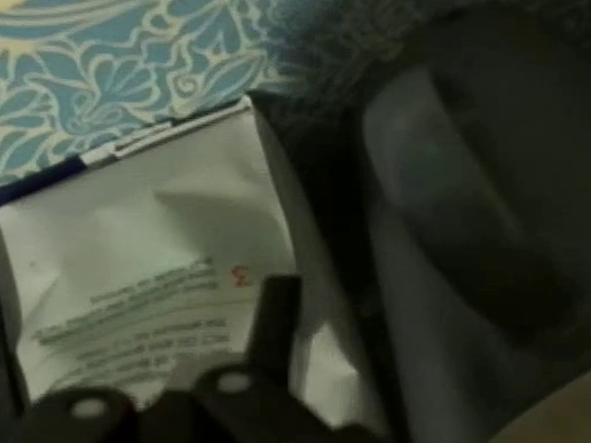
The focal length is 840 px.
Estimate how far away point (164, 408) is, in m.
0.121
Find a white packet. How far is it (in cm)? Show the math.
Pixel: (136, 239)
Edge pixels: (14, 358), (328, 258)
Span in pixels = √((328 - 14)² + (358 - 258)²) = 330 px
True span ≈ 6.8 cm
Distance from the camera = focal length · true span / span in pixels = 840 · 6.8 / 330 = 17.3 cm
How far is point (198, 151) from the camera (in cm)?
19.3
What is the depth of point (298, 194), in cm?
19.8
